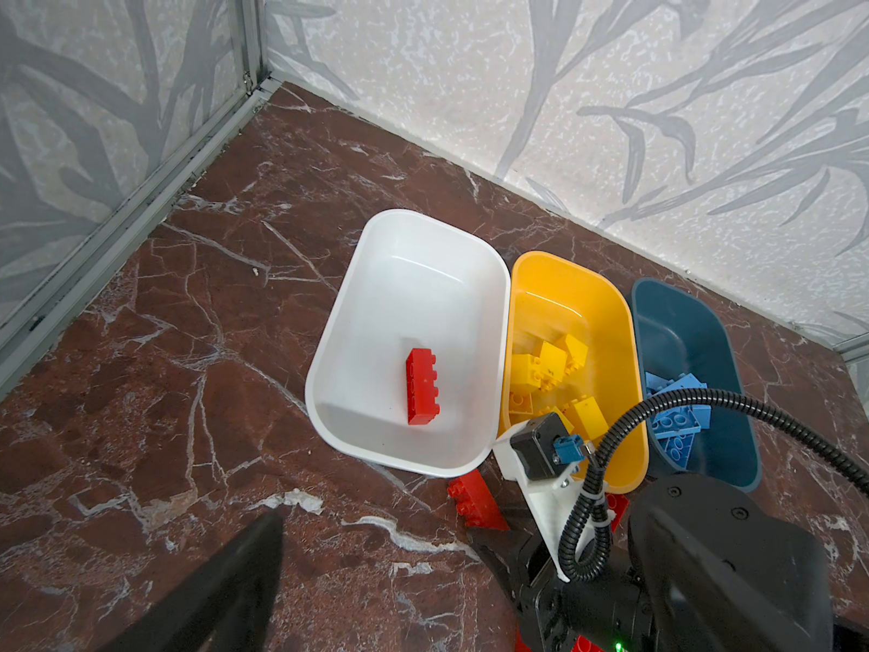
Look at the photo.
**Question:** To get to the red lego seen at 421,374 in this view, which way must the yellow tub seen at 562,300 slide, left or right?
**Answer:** left

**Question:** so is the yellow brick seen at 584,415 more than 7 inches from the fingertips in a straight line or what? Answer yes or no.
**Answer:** yes

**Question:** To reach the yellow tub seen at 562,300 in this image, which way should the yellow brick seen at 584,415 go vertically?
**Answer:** up

